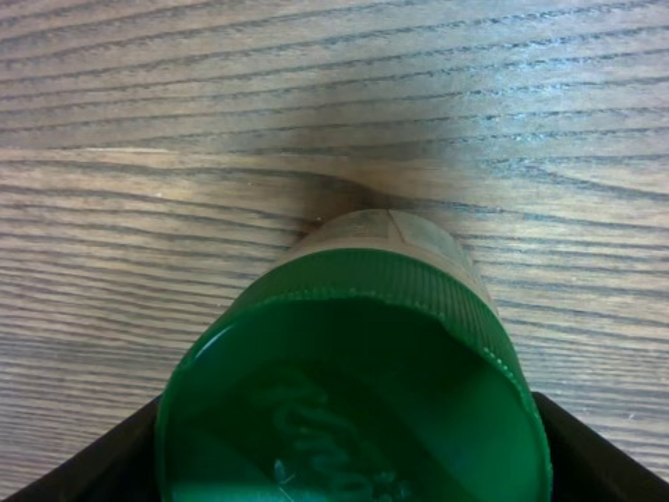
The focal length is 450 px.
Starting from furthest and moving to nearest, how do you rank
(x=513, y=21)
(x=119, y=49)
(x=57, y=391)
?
(x=57, y=391) > (x=119, y=49) > (x=513, y=21)

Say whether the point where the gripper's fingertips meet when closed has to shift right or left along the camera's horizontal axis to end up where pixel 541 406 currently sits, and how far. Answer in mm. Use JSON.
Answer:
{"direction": "right", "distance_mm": 32}

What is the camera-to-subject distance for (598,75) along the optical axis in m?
0.127

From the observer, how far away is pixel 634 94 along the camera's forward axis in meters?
0.127

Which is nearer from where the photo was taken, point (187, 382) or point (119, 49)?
point (187, 382)

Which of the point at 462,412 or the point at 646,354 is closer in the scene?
the point at 462,412

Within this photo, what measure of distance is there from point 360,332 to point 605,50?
11.8cm

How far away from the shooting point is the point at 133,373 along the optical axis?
177 millimetres

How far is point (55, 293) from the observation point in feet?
0.575

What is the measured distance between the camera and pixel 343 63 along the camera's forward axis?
139 mm

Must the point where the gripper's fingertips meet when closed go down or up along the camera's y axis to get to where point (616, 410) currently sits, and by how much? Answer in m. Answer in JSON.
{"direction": "down", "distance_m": 0.021}

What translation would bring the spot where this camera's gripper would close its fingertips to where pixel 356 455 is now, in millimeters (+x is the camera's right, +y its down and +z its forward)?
(-3, -3, -24)

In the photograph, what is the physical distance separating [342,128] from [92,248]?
10.0 centimetres

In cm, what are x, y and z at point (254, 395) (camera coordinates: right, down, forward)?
(-1.2, 2.2, 7.1)

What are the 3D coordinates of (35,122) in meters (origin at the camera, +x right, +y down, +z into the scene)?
(-0.102, -0.044, 0.161)

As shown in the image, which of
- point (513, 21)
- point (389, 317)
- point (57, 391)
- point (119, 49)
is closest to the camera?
point (389, 317)

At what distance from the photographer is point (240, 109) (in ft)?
0.486

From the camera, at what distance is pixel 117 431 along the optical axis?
75 millimetres

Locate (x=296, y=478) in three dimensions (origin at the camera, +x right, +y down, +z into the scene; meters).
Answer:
(-0.006, 0.036, 0.072)

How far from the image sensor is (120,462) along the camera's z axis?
6.9cm

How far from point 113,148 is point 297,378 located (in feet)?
0.410

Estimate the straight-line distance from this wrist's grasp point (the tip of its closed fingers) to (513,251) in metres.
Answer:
0.079

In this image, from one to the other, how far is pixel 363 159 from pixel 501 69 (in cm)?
5.0

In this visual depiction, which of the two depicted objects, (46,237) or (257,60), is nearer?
(257,60)

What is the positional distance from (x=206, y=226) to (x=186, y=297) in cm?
2.8

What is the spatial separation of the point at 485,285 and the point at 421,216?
0.103 ft

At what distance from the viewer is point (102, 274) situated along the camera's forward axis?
17.0 centimetres
